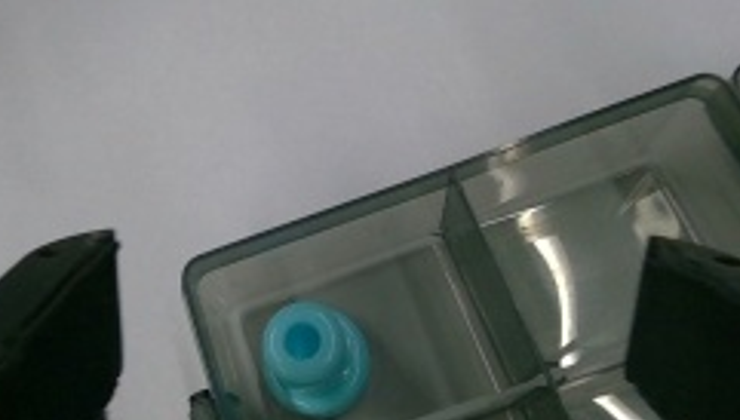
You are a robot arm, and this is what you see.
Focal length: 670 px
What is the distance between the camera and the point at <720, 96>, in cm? 15.6 cm from the camera.
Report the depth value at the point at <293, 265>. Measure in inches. 7.1 in from the camera.
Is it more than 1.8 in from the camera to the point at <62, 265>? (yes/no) Yes.
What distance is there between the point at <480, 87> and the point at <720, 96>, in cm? Around 6.9 cm, point to point.
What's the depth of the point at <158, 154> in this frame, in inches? Estimated at 8.1 in.
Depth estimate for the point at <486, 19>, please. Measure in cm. Its depth is about 21.7 cm.
